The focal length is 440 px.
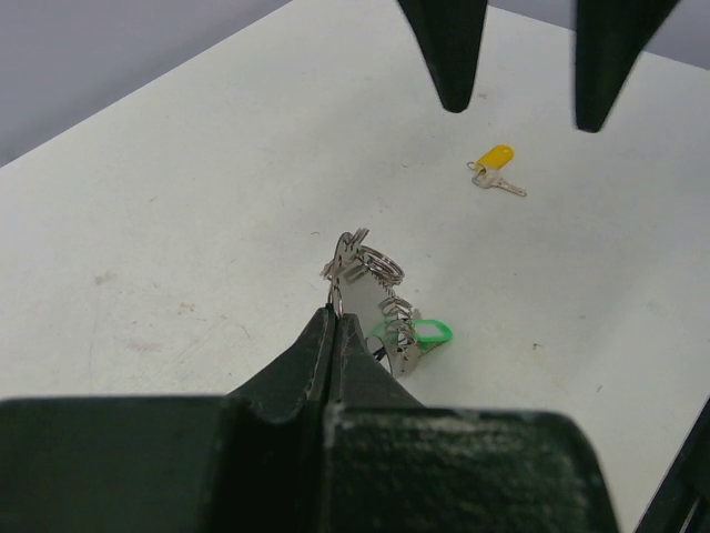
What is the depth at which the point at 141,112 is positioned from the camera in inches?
22.00

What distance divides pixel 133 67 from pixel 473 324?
1.825ft

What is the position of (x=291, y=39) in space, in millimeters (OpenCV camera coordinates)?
(-88, -333, 622)

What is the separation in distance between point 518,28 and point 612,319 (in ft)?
1.430

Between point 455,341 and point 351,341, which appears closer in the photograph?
point 351,341

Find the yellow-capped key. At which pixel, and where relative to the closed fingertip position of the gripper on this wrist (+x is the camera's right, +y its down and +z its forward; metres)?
[496,163], offset (0.150, -0.126, 0.290)

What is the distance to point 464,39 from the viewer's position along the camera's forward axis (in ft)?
0.586

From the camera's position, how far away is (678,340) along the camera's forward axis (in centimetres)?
32.2

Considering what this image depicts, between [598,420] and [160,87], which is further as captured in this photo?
[160,87]

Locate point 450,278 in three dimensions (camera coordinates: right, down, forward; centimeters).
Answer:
(8.4, 0.6, 37.3)

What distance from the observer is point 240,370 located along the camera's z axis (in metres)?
0.346

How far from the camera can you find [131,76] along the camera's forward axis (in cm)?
58.6

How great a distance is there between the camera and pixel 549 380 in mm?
316

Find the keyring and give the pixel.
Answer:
(372, 267)

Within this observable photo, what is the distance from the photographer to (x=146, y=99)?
57.4cm

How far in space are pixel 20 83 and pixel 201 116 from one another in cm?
20.5

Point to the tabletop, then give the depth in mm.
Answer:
(166, 200), 464 mm

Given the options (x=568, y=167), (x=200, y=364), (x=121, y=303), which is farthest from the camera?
(x=568, y=167)

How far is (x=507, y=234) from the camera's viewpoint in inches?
15.43

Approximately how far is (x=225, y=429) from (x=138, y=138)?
0.583 m
